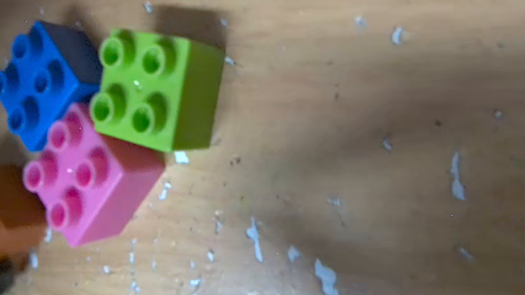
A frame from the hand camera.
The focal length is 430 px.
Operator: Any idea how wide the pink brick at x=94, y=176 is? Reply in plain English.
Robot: Maybe 3.5 centimeters.
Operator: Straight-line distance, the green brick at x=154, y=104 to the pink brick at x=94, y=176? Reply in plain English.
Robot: I get 2.8 centimeters.
